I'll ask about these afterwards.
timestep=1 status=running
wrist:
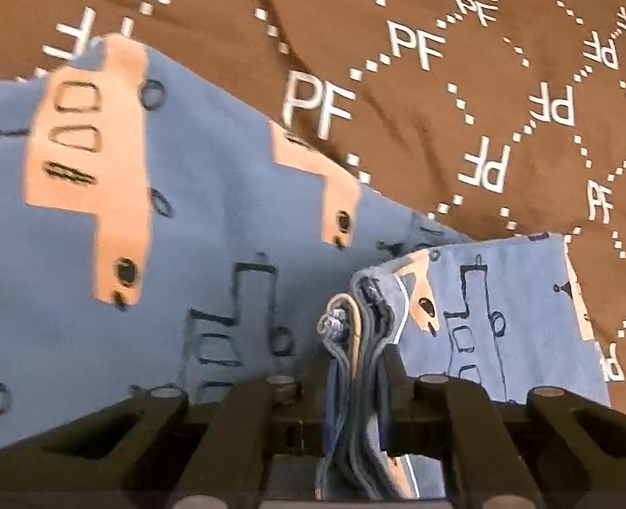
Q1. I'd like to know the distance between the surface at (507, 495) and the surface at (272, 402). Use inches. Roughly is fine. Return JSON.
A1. {"estimate_in": 2}

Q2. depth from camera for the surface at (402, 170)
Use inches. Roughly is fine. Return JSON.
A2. {"estimate_in": 9}

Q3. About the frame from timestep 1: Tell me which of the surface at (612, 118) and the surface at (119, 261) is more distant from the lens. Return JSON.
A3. {"estimate": "surface at (612, 118)"}

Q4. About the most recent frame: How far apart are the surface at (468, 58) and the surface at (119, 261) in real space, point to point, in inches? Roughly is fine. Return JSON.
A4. {"estimate_in": 8}

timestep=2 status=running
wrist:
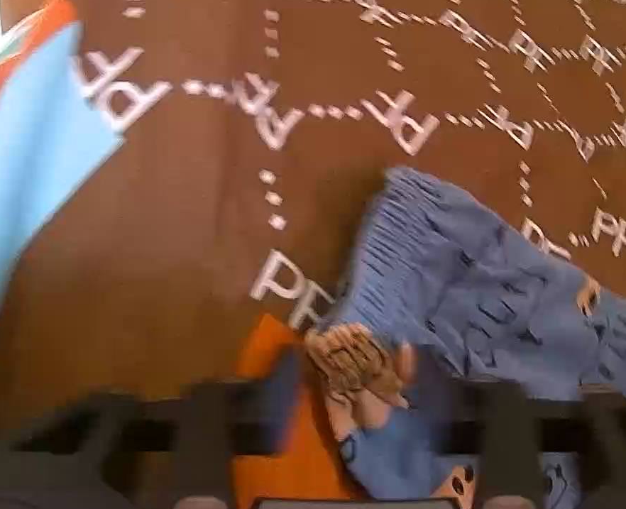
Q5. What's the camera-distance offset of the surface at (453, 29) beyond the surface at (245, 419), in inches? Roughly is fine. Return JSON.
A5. {"estimate_in": 8}

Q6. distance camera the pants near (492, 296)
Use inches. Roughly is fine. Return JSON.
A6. {"estimate_in": 8}

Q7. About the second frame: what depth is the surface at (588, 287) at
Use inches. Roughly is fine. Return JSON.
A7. {"estimate_in": 9}

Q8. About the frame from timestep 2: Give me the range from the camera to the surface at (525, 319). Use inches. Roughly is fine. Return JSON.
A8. {"estimate_in": 9}

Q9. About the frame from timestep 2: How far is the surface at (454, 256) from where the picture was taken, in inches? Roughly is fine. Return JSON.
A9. {"estimate_in": 9}

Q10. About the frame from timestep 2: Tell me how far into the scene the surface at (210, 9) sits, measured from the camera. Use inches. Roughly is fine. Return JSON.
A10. {"estimate_in": 8}

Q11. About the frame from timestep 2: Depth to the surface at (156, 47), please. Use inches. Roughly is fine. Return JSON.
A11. {"estimate_in": 7}

